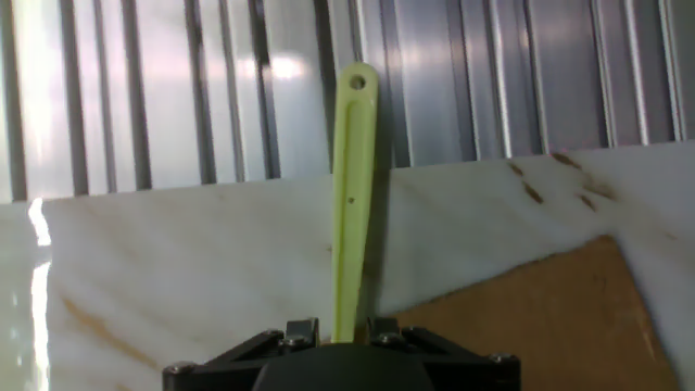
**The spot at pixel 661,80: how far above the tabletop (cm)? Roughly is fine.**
0 centimeters

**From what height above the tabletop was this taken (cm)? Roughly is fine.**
31 centimeters

